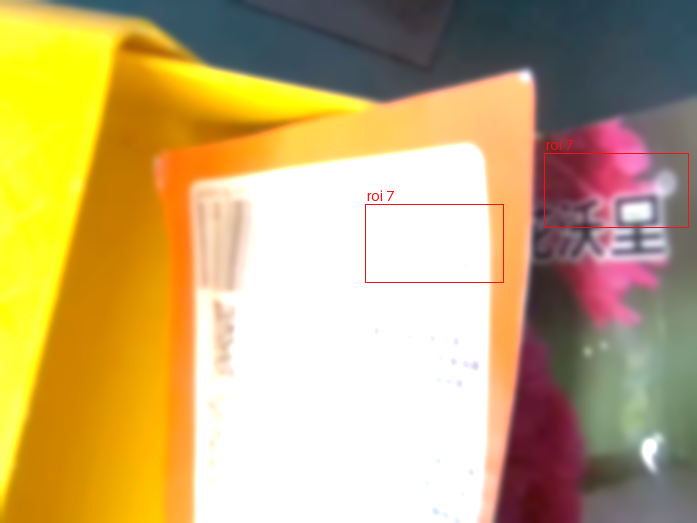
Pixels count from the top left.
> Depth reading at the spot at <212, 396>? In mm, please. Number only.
137
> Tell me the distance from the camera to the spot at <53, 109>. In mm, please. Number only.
119
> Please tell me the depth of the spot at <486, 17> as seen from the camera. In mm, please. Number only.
322
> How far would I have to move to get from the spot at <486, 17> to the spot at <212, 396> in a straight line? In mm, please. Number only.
262
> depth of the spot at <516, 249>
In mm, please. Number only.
87
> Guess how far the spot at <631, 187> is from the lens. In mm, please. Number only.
85
